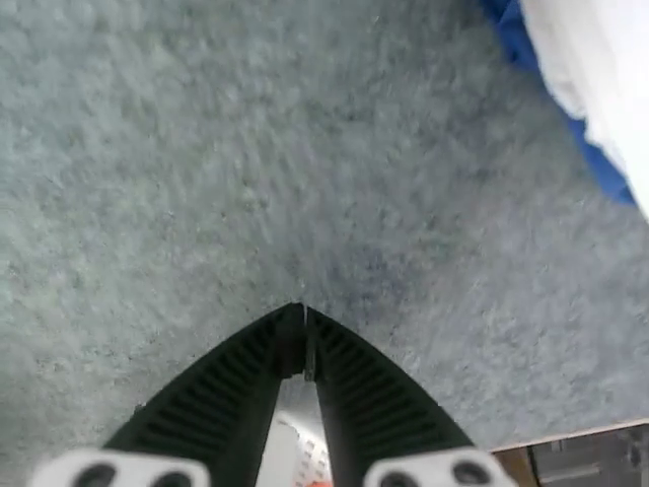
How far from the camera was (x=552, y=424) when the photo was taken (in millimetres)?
267

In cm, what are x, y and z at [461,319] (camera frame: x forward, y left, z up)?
(23.6, -6.6, -3.9)

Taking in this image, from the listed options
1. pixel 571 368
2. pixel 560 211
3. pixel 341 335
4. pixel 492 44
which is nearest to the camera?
pixel 341 335

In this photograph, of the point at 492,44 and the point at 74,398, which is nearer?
the point at 492,44

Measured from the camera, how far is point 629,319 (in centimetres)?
23.3

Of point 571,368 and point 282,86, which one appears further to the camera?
point 571,368

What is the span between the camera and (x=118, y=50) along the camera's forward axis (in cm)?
18.3

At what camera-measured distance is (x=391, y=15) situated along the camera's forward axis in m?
0.176

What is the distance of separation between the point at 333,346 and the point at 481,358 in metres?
0.157

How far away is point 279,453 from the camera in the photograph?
0.249 meters

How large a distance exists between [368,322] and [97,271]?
0.137 metres

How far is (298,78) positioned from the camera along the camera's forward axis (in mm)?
186

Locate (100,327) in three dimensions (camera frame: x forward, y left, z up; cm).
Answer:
(24.1, 12.3, -4.4)

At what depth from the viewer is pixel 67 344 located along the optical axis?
0.249 m

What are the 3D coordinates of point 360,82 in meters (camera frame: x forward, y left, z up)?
(0.186, -0.011, 0.066)

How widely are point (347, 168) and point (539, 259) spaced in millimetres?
103

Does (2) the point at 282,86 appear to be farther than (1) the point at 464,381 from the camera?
No

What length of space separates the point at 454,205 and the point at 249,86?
103 mm

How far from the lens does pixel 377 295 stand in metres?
0.230

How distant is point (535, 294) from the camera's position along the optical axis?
0.229 m

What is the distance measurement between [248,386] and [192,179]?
0.129 meters

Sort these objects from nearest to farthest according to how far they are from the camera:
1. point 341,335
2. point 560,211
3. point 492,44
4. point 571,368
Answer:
point 341,335 < point 492,44 < point 560,211 < point 571,368
